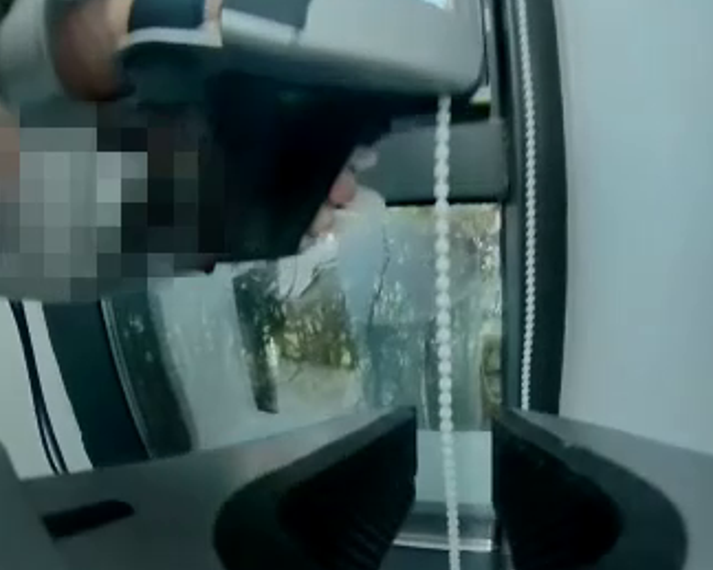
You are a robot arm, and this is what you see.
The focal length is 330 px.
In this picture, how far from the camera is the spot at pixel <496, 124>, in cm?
23.3
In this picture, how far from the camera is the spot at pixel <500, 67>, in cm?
21.4
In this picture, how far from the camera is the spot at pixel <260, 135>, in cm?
12.2
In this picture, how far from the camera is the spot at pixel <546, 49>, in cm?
16.7
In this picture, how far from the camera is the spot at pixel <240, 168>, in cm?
12.7
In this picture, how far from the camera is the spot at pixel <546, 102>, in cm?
17.9
